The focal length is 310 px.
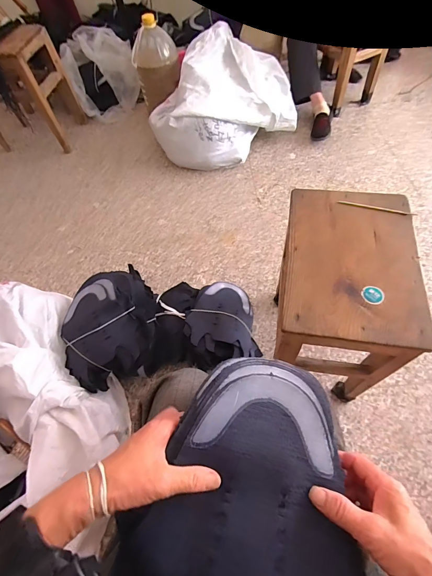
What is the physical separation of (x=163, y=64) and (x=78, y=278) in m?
0.982

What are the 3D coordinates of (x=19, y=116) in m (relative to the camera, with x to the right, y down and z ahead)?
(-0.855, -0.745, 1.349)

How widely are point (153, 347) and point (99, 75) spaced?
4.487ft

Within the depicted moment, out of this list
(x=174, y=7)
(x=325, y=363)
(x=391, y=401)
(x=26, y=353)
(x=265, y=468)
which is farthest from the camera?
(x=174, y=7)

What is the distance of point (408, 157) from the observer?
50.68 inches

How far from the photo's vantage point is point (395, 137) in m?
1.360

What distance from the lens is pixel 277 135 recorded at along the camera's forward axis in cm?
140.8

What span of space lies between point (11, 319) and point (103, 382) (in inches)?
10.18

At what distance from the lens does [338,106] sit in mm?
1410

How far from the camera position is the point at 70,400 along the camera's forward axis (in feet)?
2.243

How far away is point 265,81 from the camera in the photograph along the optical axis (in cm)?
128.8

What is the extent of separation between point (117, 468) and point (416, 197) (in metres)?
1.324

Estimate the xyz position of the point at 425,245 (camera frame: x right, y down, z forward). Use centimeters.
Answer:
(72.0, -14.5, 106.5)

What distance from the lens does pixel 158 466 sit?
0.986 feet

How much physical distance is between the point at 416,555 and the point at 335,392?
600 millimetres

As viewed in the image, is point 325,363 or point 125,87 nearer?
point 325,363

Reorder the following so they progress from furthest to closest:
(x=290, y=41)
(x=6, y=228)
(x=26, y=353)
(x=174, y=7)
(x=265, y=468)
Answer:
(x=174, y=7), (x=290, y=41), (x=6, y=228), (x=26, y=353), (x=265, y=468)

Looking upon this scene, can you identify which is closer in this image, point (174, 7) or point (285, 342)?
point (285, 342)

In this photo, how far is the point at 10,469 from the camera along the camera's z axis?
2.406ft

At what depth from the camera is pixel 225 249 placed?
110.7 cm

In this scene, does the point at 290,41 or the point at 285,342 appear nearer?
the point at 285,342

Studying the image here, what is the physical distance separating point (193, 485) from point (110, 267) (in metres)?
0.895

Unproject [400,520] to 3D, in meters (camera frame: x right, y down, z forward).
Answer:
(0.159, 0.201, 0.268)
